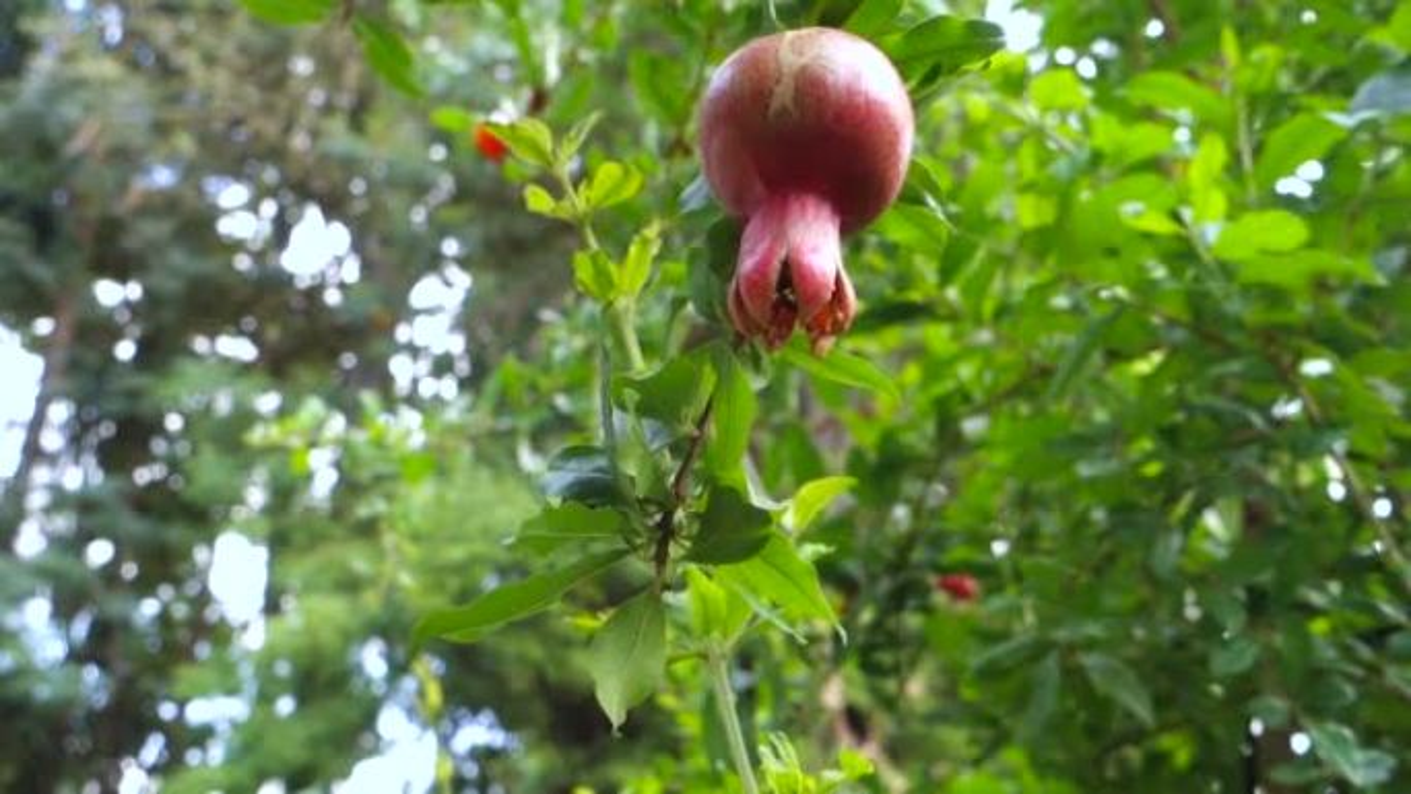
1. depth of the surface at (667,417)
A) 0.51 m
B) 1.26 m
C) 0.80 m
A
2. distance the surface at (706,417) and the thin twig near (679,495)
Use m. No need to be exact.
0.02 m
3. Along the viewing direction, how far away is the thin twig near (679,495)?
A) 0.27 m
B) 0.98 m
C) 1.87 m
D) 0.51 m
D
